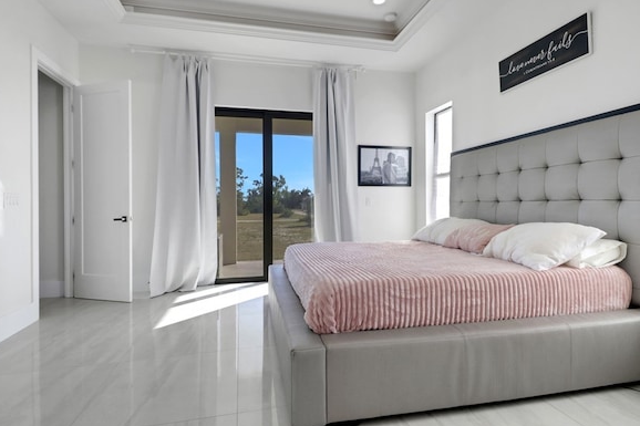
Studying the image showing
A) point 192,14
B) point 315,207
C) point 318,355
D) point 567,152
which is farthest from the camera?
point 315,207

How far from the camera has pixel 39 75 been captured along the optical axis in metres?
3.51

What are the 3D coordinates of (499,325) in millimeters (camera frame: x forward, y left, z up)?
(1584, -835, -524)

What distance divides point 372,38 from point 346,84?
23.3 inches

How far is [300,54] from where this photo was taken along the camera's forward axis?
380 centimetres

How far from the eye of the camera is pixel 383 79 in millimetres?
4287

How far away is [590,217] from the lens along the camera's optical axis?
82.3 inches

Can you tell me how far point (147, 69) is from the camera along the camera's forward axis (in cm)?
371

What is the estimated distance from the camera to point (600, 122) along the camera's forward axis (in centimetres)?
205

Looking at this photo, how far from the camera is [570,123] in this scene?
228cm

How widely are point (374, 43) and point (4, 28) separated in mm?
3060

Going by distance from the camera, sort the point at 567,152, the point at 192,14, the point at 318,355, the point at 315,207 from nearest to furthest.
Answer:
the point at 318,355, the point at 567,152, the point at 192,14, the point at 315,207

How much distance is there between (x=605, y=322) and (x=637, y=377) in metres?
0.36

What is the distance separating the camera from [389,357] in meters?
1.43

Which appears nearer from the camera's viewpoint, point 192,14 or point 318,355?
point 318,355

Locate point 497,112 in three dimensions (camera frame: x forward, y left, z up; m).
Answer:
(2.99, -1.55, 0.87)

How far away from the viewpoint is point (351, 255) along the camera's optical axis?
2336 mm

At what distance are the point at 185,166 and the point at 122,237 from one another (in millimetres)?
946

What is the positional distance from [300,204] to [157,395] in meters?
2.85

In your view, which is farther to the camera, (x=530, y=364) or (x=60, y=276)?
(x=60, y=276)

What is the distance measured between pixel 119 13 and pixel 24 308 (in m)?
2.52

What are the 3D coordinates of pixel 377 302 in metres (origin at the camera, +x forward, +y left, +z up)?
(1.51, -0.25, -0.40)

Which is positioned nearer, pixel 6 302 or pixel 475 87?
pixel 6 302
